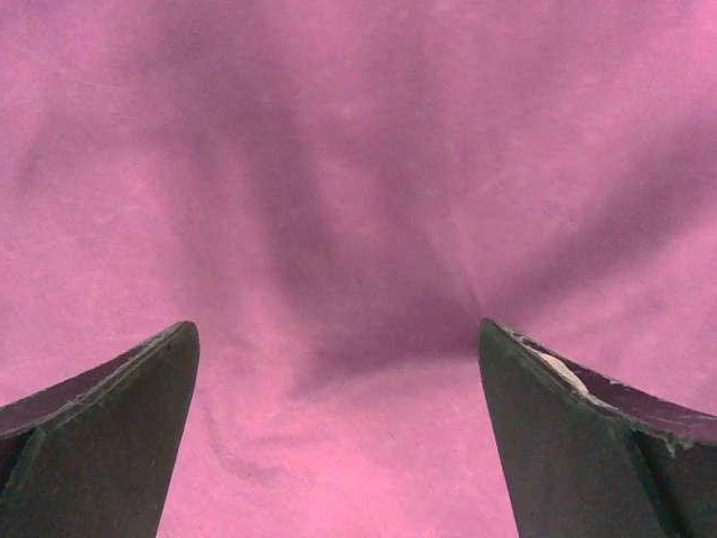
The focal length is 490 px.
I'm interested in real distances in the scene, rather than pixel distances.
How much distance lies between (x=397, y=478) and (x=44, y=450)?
0.479ft

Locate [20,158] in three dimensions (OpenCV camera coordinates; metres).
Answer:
(-0.112, -0.037, 0.156)

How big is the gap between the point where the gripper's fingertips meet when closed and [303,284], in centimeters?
2.2

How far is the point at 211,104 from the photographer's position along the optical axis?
0.465 feet

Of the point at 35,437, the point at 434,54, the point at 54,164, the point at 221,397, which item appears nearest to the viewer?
the point at 35,437

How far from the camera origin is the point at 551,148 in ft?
0.443

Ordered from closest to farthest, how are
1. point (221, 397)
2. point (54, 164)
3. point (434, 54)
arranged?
point (434, 54)
point (54, 164)
point (221, 397)

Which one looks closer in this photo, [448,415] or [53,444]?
[53,444]

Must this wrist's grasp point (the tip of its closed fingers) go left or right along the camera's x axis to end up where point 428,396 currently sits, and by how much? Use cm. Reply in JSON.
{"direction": "right", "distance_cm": 3.2}

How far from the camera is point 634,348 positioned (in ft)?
0.513

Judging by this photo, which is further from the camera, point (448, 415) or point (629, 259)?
point (448, 415)

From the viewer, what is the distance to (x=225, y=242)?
0.522 ft

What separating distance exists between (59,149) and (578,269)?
0.551ft

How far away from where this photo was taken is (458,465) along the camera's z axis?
183 millimetres

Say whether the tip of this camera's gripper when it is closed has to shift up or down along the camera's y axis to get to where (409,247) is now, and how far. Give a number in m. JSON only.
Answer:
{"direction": "up", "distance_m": 0.026}

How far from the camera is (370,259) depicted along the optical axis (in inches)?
6.11

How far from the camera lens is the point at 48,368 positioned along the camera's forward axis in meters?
0.192

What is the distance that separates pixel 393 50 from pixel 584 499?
113 millimetres

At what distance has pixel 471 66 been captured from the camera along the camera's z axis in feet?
0.424

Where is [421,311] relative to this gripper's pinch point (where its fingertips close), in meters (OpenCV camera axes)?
(0.028, -0.005, 0.011)

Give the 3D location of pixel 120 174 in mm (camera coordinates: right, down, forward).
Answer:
(-77, -31, 154)

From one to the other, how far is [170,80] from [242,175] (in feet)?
0.112

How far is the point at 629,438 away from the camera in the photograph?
2.83 inches

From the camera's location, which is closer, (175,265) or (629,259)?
(629,259)

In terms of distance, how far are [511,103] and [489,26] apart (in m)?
0.020

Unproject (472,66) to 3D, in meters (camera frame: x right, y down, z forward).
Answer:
(0.030, -0.054, 0.129)

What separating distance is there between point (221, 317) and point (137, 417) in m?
0.071
